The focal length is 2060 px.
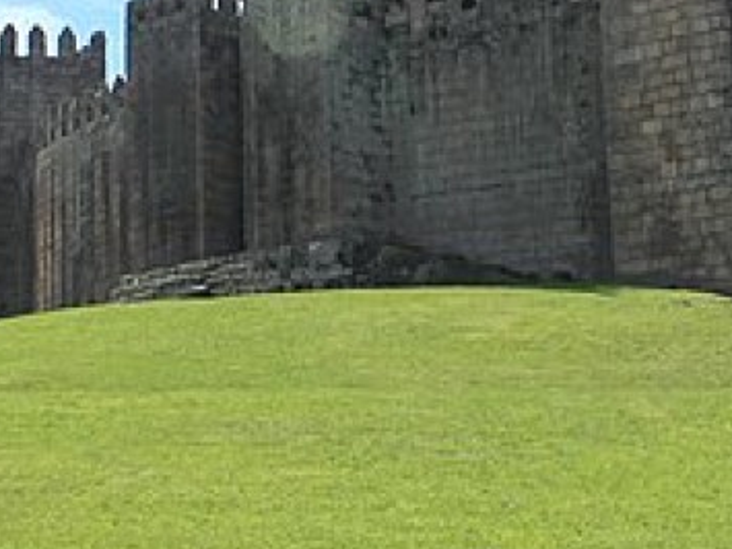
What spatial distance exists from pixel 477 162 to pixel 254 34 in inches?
227

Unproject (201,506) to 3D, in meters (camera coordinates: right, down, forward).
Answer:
(-1.08, 1.52, 13.71)

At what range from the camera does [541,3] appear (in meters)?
34.9

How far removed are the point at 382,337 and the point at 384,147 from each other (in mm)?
12738

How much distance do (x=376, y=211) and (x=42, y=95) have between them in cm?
1974

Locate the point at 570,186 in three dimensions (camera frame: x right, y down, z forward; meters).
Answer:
(3.39, -1.45, 34.08)

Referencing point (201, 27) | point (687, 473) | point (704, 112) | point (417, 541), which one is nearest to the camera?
point (417, 541)

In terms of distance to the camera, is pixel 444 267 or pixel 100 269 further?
pixel 100 269

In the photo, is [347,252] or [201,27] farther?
[201,27]

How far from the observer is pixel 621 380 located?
2093 cm

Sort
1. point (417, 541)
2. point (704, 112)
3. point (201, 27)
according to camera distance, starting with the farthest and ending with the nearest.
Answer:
point (201, 27) > point (704, 112) > point (417, 541)

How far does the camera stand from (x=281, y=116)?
124ft

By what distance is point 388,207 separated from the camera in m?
36.6

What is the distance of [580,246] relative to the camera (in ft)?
111

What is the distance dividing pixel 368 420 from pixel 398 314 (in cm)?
868

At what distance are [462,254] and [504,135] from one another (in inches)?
86.1

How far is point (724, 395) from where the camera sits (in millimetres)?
19244

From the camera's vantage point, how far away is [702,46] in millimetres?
31867

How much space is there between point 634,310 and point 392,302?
3.54 m

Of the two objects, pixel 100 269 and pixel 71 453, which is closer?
pixel 71 453

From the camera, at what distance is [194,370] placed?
22.0 metres

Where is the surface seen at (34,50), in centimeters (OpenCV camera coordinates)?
(-874, -591, 5458)

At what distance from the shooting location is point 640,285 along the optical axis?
31.6 m
